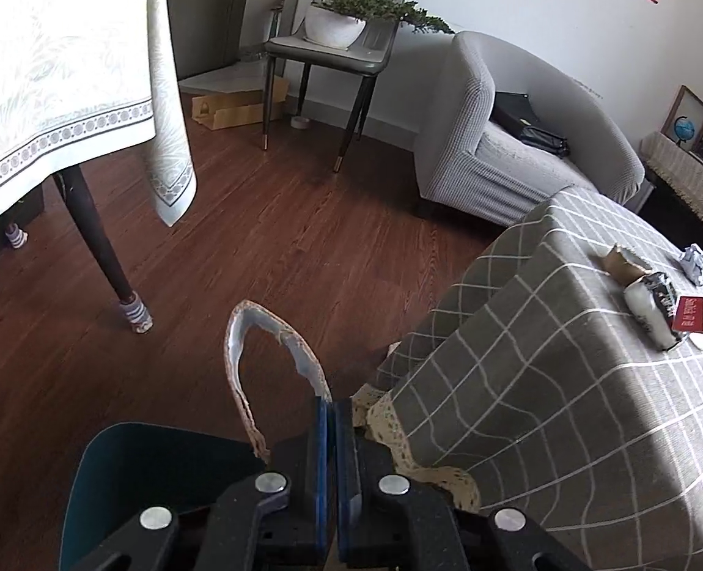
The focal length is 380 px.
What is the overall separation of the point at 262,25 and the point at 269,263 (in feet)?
7.513

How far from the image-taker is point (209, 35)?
6.461ft

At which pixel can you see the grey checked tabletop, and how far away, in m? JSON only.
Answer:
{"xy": [577, 428], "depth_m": 0.182}

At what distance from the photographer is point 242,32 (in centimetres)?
224.5

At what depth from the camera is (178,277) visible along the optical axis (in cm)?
81.0

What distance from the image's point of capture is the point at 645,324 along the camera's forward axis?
0.643 feet

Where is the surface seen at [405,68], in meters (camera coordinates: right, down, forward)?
(0.242, -0.939, 1.415)

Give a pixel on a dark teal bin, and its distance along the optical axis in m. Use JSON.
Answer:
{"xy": [112, 495], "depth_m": 0.300}

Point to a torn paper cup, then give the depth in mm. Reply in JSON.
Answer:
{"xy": [266, 361], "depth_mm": 714}

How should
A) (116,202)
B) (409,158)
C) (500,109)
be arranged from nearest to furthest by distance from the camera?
(116,202)
(500,109)
(409,158)

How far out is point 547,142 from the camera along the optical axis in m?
1.117

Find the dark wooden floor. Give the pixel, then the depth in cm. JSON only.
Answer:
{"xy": [272, 214], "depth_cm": 106.2}

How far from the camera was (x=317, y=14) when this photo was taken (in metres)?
1.086

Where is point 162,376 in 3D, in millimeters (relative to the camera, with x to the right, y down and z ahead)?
(-355, 167, 628)

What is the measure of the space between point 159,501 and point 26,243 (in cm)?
83.4

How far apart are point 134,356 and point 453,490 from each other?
0.623 m

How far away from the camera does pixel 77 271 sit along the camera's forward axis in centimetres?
73.8

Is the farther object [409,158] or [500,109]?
[409,158]

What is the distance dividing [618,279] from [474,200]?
0.931 m

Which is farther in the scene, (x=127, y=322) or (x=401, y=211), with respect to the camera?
(x=401, y=211)

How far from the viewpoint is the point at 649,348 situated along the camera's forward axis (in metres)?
0.189
